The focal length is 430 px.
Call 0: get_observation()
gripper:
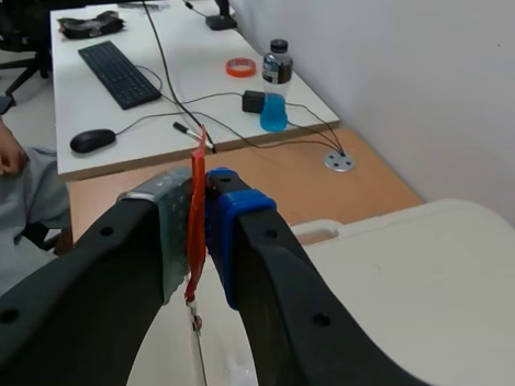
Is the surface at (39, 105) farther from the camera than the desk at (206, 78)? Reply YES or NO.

YES

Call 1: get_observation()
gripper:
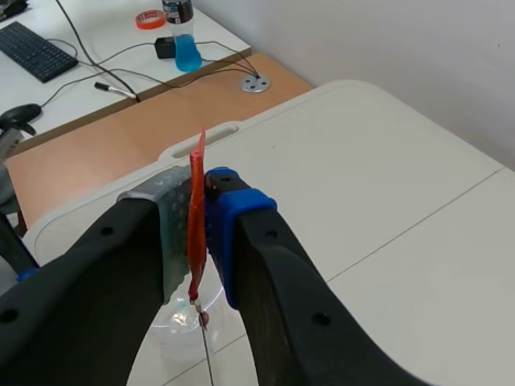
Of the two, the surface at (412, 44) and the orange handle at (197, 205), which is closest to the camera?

orange handle at (197, 205)

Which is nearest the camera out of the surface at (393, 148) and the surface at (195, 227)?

surface at (195, 227)

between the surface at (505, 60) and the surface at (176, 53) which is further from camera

surface at (176, 53)

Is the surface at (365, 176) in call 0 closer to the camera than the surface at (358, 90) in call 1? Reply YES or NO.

NO

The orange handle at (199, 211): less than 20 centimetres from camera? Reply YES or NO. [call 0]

YES

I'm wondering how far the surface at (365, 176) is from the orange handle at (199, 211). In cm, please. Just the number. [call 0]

89.6

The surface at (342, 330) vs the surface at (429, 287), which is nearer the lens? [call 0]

surface at (342, 330)

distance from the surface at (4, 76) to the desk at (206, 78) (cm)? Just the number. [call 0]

204.1

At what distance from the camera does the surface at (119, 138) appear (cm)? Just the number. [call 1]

96.0

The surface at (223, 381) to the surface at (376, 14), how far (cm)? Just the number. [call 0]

81.7

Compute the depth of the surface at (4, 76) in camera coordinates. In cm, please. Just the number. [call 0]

263.4

